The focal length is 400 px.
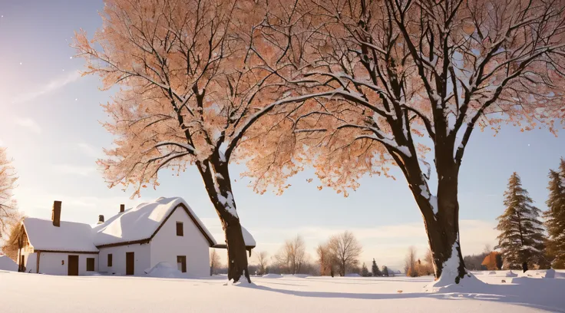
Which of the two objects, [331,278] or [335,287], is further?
[331,278]

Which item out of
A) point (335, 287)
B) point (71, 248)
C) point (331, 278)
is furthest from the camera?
point (71, 248)

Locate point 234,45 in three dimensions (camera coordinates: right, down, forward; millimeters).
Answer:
(-1669, -3858, 13992)

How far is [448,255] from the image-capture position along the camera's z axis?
11492mm

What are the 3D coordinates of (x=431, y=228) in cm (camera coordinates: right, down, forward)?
(440, 212, 1187)

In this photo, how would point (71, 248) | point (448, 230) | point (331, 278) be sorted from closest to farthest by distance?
point (448, 230), point (331, 278), point (71, 248)

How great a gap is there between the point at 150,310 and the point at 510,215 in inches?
1530

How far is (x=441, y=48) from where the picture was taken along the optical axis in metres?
12.5

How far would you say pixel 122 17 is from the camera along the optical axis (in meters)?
13.2

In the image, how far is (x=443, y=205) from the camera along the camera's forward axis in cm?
1191

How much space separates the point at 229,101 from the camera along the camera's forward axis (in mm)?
14562

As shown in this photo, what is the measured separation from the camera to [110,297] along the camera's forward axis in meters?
9.55

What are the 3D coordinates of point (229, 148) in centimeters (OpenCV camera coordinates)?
(-183, -28, 1404)

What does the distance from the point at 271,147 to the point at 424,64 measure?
6024mm

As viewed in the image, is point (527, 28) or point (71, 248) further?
point (71, 248)

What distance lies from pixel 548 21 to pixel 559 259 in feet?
94.4

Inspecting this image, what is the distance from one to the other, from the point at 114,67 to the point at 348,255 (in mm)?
56230

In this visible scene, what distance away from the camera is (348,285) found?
1591cm

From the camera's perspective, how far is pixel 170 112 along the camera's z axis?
14.1 m

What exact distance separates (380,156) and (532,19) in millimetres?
7128

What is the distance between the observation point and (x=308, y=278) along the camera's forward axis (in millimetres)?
25406

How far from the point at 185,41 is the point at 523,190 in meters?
37.1
